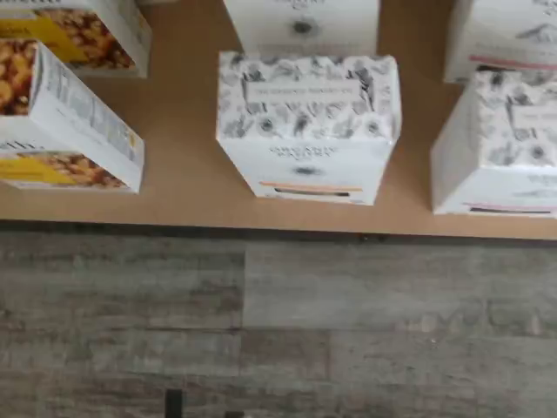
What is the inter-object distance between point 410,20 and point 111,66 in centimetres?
31.8

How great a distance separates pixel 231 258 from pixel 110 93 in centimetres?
22.3

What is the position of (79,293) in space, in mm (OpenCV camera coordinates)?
(-237, 86, 607)

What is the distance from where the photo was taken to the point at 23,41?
0.365 metres

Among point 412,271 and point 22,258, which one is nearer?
point 412,271

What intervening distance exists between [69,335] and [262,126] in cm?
38.7

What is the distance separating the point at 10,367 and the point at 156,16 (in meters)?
0.427

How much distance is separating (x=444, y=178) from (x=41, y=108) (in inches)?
12.71

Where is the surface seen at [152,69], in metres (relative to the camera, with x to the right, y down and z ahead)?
(-0.145, -0.162, 0.574)

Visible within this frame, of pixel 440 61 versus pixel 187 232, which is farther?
pixel 187 232

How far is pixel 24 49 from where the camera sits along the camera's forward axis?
0.364 meters

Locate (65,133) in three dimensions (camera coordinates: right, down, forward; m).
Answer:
(-0.165, -0.064, 0.396)

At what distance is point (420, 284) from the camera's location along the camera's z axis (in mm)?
571

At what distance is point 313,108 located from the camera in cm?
35.0

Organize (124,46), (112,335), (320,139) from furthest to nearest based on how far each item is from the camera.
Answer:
(112,335) > (124,46) > (320,139)

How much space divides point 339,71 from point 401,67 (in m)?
0.227

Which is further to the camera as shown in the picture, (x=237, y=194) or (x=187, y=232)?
(x=187, y=232)

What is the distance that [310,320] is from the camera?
1.887ft

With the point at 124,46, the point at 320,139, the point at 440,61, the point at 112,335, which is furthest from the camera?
the point at 112,335

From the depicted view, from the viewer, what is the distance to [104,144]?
1.510 feet

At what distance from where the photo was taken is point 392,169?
0.528m

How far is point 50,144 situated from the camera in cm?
40.2

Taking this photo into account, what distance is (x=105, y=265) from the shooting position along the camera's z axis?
0.612 meters
